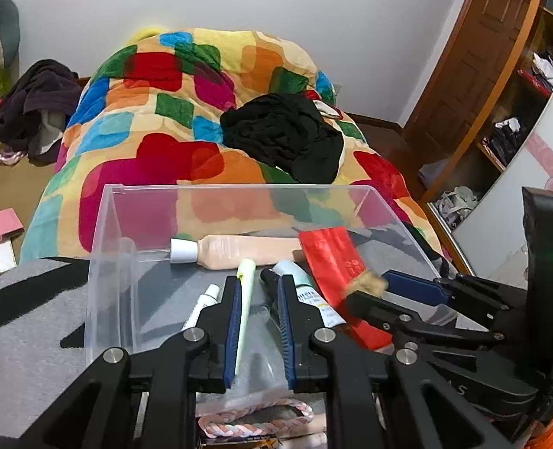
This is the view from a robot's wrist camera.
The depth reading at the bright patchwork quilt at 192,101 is 0.595 m.
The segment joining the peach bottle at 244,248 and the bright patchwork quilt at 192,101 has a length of 0.516 m.
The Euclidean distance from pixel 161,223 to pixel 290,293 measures 0.150 m.
